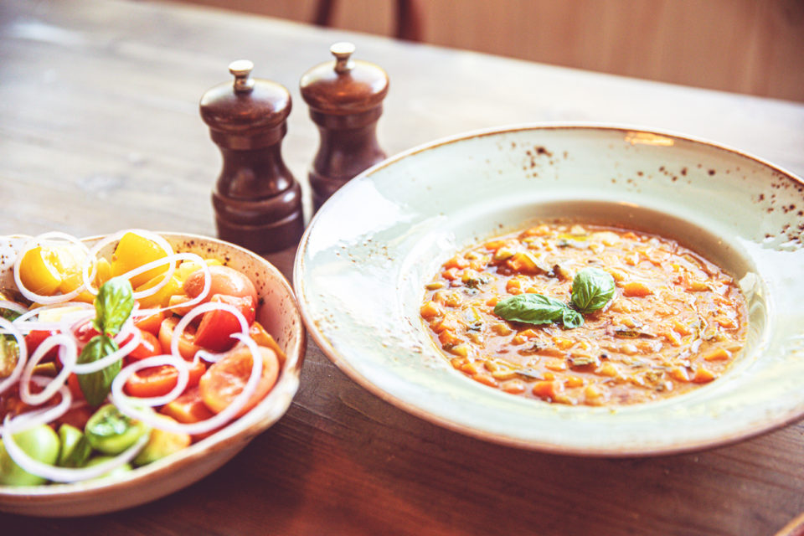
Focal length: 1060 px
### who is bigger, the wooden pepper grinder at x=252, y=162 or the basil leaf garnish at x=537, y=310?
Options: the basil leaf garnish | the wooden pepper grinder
the wooden pepper grinder

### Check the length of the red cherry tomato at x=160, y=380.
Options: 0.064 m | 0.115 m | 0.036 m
0.036 m

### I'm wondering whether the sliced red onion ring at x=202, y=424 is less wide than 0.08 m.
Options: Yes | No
Yes

